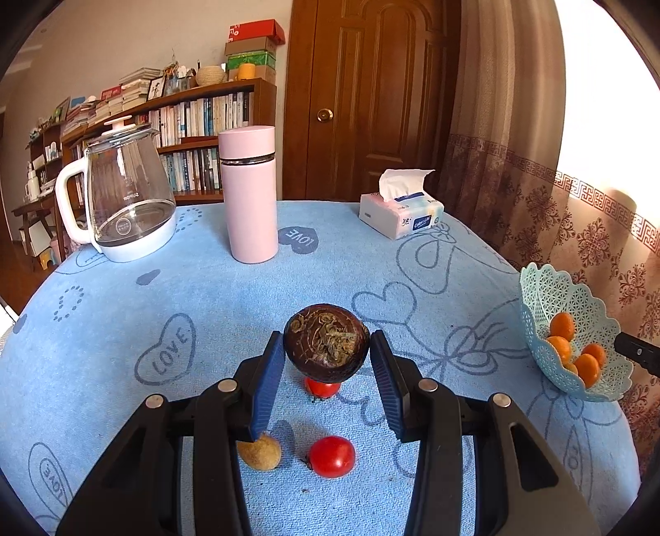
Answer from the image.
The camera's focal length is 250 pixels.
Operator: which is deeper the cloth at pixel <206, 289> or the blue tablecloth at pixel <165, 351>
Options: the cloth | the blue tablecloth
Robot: the cloth
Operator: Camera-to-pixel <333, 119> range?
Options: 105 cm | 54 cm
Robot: 105 cm
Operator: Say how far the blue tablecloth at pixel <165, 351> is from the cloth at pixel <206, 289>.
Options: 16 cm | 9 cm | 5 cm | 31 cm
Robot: 9 cm
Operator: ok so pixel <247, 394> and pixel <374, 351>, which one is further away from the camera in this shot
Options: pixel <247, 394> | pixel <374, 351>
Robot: pixel <374, 351>
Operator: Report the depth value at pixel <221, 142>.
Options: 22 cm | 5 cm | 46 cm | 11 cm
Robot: 22 cm
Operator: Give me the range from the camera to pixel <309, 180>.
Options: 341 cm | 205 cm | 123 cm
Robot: 123 cm
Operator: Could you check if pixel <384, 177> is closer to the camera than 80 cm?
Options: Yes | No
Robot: Yes
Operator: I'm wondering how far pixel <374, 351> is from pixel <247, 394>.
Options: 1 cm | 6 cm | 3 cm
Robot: 6 cm
